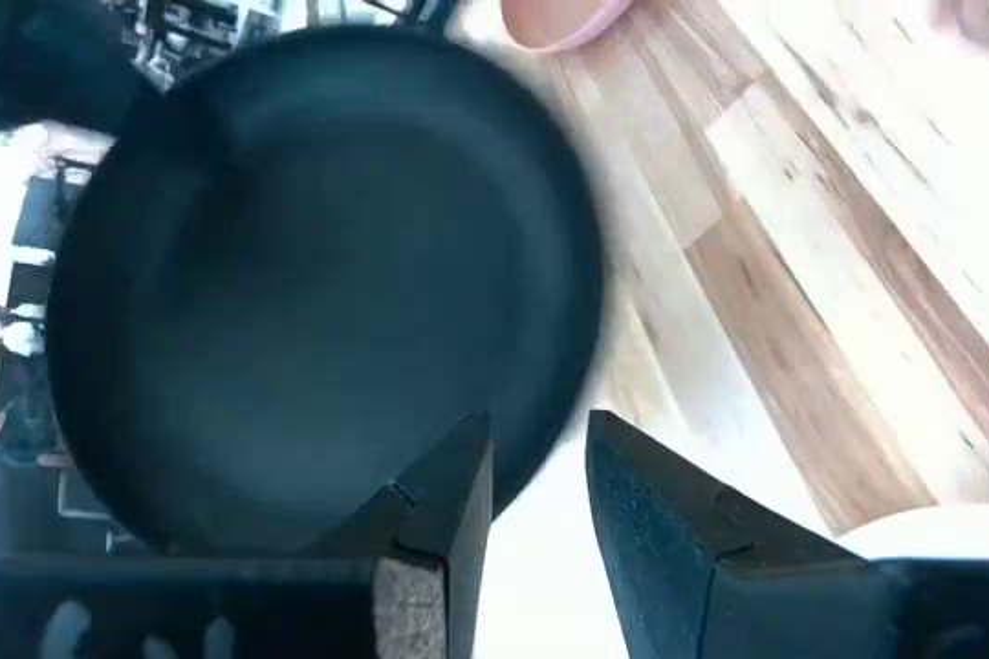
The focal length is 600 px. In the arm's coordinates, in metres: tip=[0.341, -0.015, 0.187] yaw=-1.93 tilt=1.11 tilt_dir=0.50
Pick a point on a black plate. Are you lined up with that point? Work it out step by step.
Black plate: at (326, 290)
Where the gripper would land if lowered straight down: (978, 467)
Error right in the picture ≈ -0.120 m
Error up in the picture ≈ 0.065 m
Picture right, in the arm's axes = (cos(yaw), sin(yaw)) = (cos(-1.93), sin(-1.93)) = (-0.352, -0.936)
Picture up, in the arm's axes = (-sin(yaw), cos(yaw)) = (0.936, -0.352)
Move = error right × picture right + error up × picture up = -0.120 × (-0.352, -0.936) + 0.065 × (0.936, -0.352) = (0.103, 0.089) m
New position = tip + move = (0.341, -0.015) + (0.103, 0.089) = (0.444, 0.074) m
Length of the move = √(0.103² + 0.089²) = 0.136 m
Lined up (within 0.02 m)? 0.136 ≥ 0.02, so no
